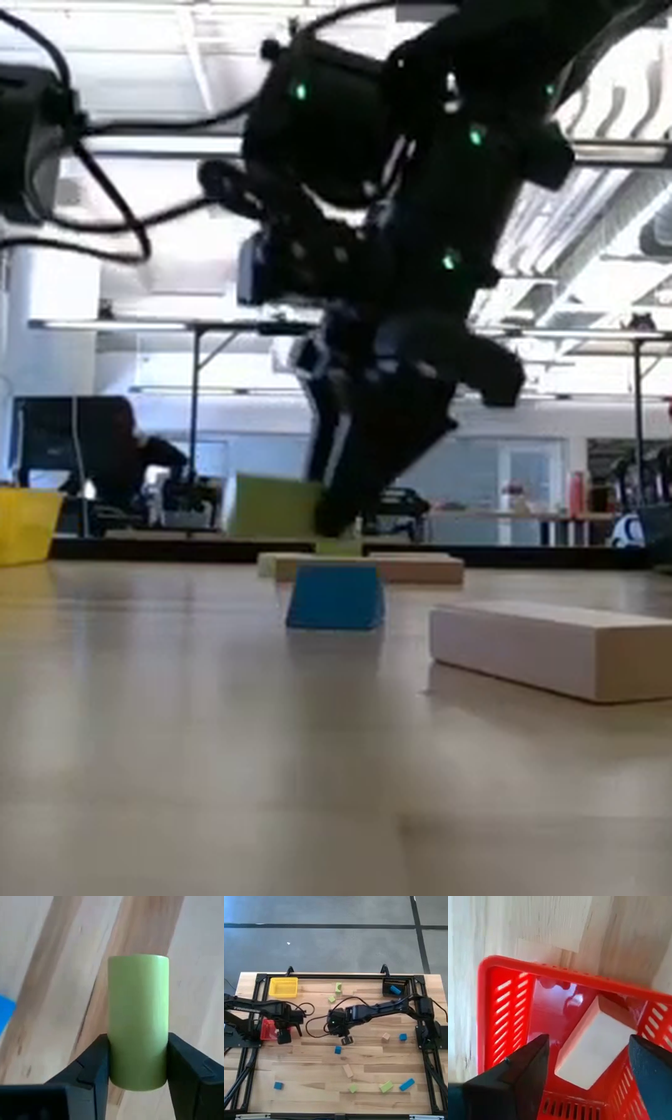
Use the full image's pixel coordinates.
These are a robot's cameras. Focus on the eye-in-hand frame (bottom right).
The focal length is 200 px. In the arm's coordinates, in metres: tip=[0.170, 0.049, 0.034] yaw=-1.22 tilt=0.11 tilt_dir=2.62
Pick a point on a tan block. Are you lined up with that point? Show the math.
Tan block: at (595, 1045)
Where the gripper would land: (592, 1026)
Offset right in the image: about 0.002 m
Offset up in the image: about -0.015 m
Image right, in the arm's axes = (cos(yaw), sin(yaw)) = (cos(-1.22), sin(-1.22)) = (0.344, -0.939)
Image up, in the arm's axes = (-sin(yaw), cos(yaw)) = (0.939, 0.344)
Move = offset right * image right + offset up * image up = 0.002 * (0.344, -0.939) + (-0.015) * (0.939, 0.344) = (-0.013, -0.007) m
Goal = tip + move = (0.170, 0.049) + (-0.013, -0.007) = (0.157, 0.042) m
Distance to move = sqrt((-0.013)^2 + (-0.007)^2) = 0.015 m
Lined up (within 0.02 m)? 0.015 < 0.02, so yes
